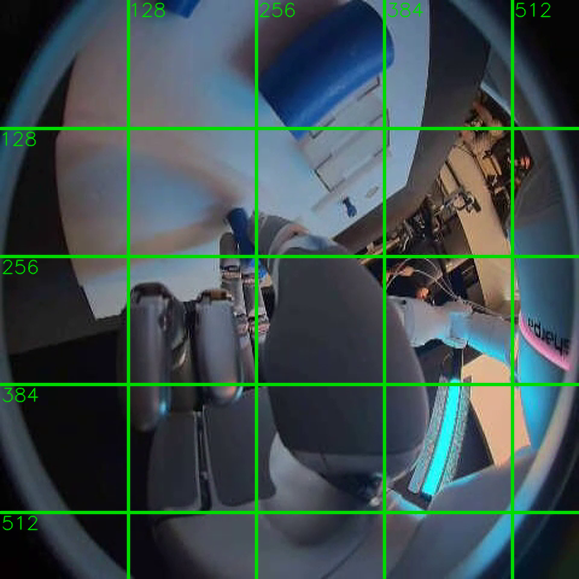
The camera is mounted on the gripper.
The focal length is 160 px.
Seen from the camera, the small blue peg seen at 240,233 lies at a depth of 0.123 metres.
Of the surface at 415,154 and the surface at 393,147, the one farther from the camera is the surface at 415,154.
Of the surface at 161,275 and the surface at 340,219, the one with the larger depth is the surface at 340,219.
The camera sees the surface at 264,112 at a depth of 0.072 metres.
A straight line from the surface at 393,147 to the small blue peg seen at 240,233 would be 0.189 metres long.
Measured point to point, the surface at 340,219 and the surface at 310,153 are 0.166 metres apart.
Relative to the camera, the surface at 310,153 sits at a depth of 0.101 metres.
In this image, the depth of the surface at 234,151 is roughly 0.085 metres.
